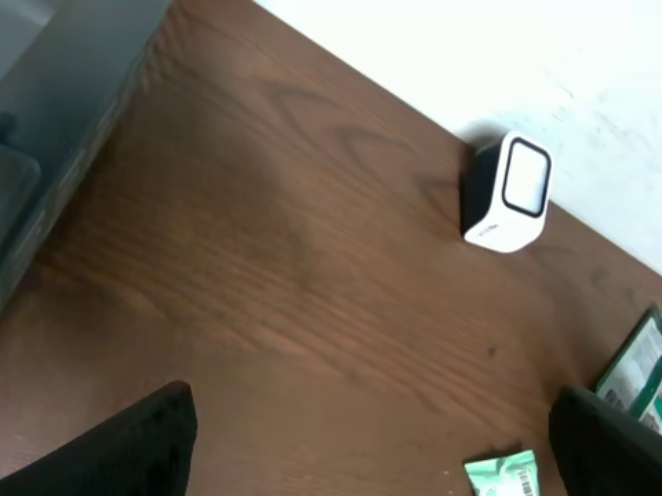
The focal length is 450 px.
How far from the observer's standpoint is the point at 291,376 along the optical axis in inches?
15.07

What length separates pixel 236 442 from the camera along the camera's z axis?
34.7 cm

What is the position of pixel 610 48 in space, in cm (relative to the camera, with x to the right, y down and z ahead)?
(28.9, -20.7, 43.7)

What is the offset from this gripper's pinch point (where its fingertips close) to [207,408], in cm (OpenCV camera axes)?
(-10.0, 8.7, 25.1)

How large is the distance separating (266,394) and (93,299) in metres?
0.148

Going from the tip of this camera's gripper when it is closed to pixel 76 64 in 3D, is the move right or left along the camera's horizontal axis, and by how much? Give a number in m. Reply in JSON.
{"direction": "left", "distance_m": 0.120}

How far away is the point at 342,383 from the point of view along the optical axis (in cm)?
40.2

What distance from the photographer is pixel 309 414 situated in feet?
1.248

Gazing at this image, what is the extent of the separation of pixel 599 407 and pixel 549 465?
50.7 centimetres

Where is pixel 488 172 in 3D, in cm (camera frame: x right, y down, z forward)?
(18.4, -8.7, 50.8)

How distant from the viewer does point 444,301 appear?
49.0cm

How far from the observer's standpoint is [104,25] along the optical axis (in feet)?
0.727

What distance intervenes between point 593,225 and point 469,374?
1.250ft

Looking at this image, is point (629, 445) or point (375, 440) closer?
point (629, 445)

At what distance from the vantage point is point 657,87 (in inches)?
18.00

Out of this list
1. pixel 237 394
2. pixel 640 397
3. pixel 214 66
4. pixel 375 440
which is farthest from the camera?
pixel 640 397

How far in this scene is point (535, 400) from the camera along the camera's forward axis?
507 mm

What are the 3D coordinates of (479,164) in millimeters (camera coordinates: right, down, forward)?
(181, -102, 535)

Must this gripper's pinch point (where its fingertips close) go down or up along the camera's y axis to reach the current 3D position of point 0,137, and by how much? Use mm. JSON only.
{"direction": "up", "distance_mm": 77}

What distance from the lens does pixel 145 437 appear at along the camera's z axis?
3.24 inches

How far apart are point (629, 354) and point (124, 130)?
68.8 centimetres

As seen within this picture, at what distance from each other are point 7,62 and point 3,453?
274 mm

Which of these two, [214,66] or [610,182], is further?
[610,182]

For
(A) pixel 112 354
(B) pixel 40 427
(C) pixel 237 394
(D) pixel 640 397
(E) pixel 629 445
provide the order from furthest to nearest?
1. (D) pixel 640 397
2. (C) pixel 237 394
3. (A) pixel 112 354
4. (B) pixel 40 427
5. (E) pixel 629 445

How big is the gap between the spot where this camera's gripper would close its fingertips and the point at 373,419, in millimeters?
335

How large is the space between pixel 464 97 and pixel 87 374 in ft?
1.568

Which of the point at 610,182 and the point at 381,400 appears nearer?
the point at 381,400
